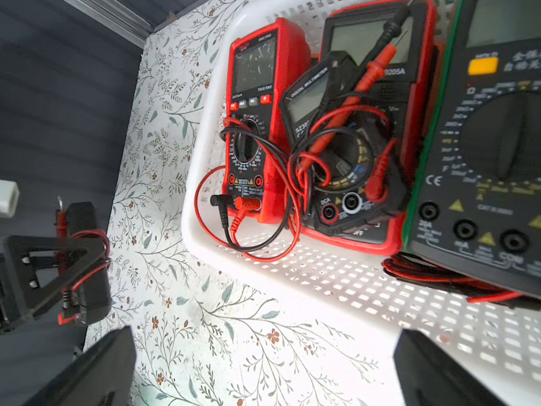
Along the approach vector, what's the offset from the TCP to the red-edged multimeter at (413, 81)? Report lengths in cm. 15.7 centimetres
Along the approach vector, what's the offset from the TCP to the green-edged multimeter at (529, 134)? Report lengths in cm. 7.4 centimetres
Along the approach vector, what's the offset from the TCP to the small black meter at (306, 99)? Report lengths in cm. 16.3 centimetres
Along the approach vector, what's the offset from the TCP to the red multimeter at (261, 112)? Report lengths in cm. 20.3 centimetres
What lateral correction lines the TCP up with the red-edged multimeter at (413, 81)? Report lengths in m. right by 0.107 metres
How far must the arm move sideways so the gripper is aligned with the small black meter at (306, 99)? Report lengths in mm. right by 29 millimetres
